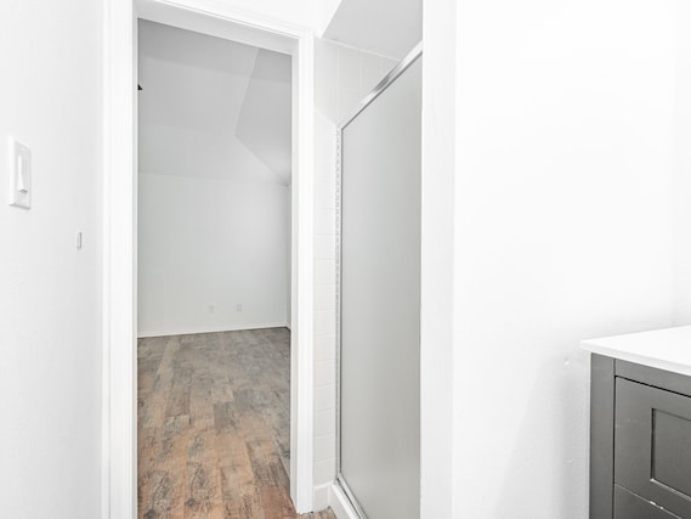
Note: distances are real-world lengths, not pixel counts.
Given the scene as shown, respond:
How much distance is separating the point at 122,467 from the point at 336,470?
88cm

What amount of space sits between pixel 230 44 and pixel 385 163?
6.95ft

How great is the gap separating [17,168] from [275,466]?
74.1 inches

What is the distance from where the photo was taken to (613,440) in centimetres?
76

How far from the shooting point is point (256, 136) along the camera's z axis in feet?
14.8

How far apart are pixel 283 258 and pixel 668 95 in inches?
207

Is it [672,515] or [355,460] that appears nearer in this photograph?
[672,515]

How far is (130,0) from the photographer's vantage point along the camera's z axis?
1.38 metres

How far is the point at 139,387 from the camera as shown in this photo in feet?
10.6

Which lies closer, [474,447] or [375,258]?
[474,447]

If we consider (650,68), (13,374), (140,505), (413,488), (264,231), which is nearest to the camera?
(13,374)

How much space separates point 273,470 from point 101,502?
84 cm

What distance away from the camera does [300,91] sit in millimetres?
1683

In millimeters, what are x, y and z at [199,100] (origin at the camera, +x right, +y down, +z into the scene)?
(-1403, -1538, 3740)

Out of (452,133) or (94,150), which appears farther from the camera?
(94,150)

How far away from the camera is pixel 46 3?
0.80m

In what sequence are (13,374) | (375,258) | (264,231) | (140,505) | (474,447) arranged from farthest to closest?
(264,231) → (140,505) → (375,258) → (474,447) → (13,374)

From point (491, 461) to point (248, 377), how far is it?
303cm

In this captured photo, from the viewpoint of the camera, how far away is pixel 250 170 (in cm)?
539

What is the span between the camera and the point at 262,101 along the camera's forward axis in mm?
3692

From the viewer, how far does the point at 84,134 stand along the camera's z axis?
113 cm

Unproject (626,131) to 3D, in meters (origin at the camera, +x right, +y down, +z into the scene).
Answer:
(0.72, -0.33, 0.96)

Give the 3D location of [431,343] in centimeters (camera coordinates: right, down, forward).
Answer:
(20, 19, 86)
